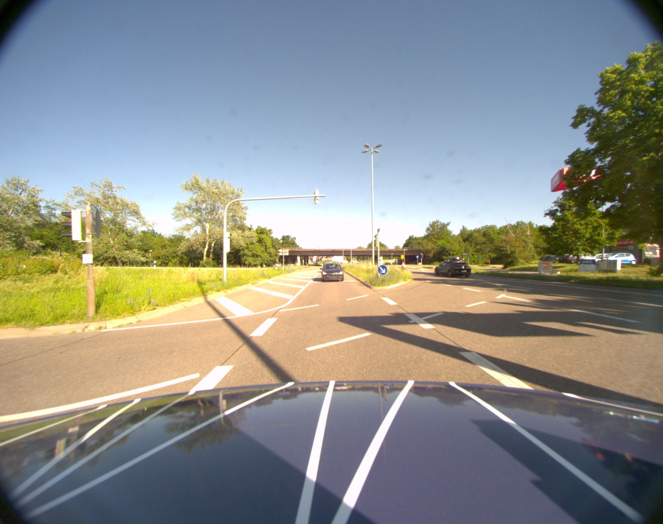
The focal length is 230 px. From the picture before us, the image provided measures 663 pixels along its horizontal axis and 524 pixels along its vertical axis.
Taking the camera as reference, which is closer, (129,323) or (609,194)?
(129,323)

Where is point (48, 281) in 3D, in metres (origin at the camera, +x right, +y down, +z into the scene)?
(-14.86, 0.88, 12.17)

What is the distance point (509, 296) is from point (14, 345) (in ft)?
51.4

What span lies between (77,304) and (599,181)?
108 ft

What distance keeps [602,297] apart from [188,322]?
16408 millimetres

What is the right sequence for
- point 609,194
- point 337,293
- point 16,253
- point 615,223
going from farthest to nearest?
point 16,253 → point 615,223 → point 609,194 → point 337,293

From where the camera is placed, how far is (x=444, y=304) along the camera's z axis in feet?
27.5

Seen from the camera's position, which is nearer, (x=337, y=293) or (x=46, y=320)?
(x=46, y=320)

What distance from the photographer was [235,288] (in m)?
13.9

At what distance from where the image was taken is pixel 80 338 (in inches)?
220

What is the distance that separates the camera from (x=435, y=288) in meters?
13.0

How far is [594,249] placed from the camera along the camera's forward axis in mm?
26437

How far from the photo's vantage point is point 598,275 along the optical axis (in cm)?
1968

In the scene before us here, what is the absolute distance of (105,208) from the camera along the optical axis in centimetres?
2849

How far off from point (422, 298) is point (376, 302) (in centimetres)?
209

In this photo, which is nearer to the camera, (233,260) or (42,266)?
(42,266)

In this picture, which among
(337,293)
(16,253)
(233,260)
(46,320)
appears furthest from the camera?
(233,260)

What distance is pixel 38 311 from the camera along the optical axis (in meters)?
6.94

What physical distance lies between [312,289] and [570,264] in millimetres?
36457

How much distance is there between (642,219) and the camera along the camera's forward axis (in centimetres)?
1659

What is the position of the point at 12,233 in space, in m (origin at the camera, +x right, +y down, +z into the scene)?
(-35.86, -3.44, 26.06)

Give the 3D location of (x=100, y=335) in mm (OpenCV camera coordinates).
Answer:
(-5747, 1742, 5765)

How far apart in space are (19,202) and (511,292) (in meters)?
46.3
